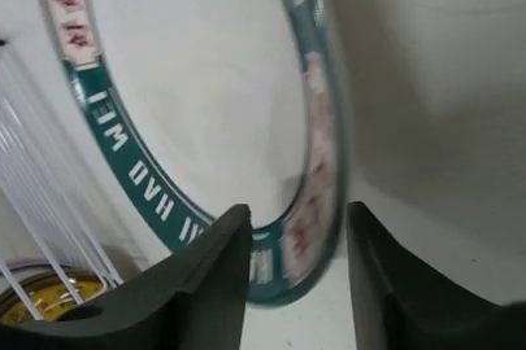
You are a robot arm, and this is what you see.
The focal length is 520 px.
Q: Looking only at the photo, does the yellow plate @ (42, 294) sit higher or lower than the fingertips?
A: lower
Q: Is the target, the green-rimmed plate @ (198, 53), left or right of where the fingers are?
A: left
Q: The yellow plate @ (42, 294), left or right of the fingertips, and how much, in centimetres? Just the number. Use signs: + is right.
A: -21.6
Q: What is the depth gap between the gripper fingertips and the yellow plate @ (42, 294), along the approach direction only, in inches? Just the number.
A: 3.7
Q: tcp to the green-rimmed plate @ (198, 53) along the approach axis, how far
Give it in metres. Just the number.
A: 0.061
